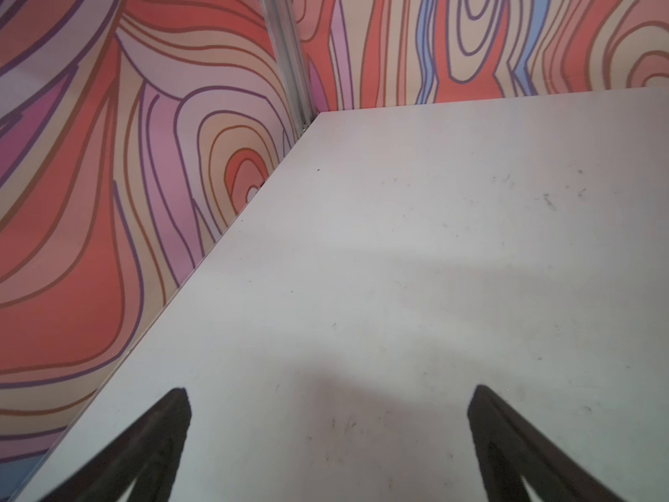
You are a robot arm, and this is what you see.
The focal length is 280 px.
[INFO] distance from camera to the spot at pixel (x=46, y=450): 9.3 inches
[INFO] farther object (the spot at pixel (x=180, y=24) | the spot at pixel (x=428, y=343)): the spot at pixel (x=180, y=24)
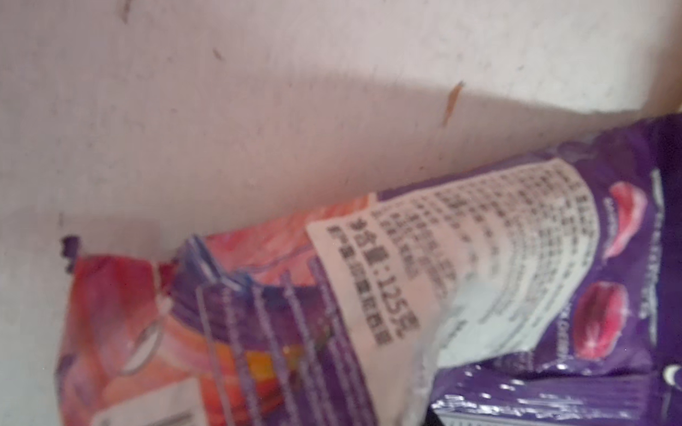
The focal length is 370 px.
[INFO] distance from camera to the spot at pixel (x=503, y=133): 3.6 inches
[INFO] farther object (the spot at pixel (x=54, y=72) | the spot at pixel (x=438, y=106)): the spot at pixel (x=438, y=106)
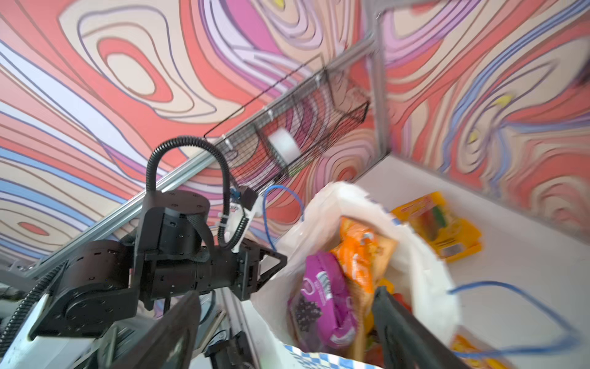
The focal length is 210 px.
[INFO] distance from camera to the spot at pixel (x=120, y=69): 15.7 inches
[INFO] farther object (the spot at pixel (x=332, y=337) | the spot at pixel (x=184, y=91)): the spot at pixel (x=184, y=91)
